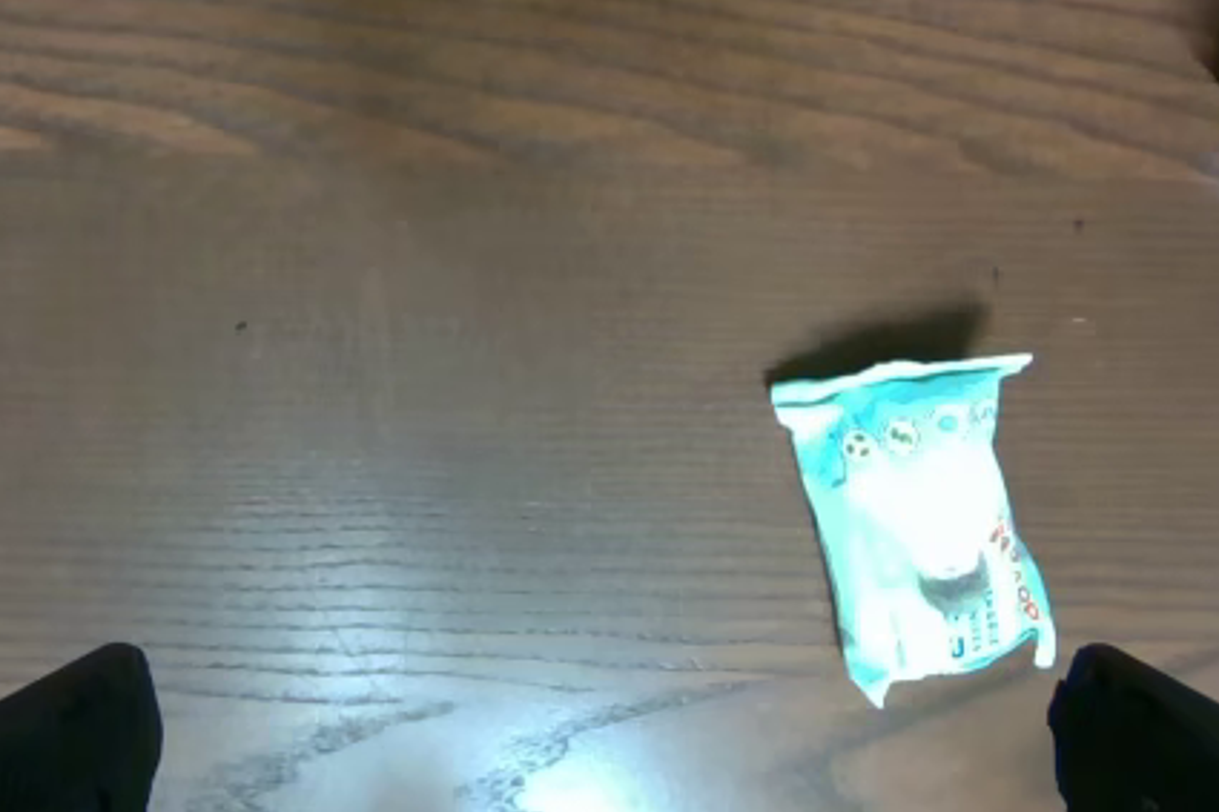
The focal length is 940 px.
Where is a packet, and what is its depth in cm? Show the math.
Position in the image: (939, 583)
Edge pixels: (897, 361), (954, 672)
Size in the image = √((954 − 897)² + (672 − 361)²) = 316 px
Real size ≈ 10.9 cm
Depth = focal length × real size ÷ size in the image = 940 × 10.9 ÷ 316 = 32.4 cm
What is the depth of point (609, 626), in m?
0.323
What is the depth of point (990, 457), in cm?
32.2
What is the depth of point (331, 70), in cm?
29.9
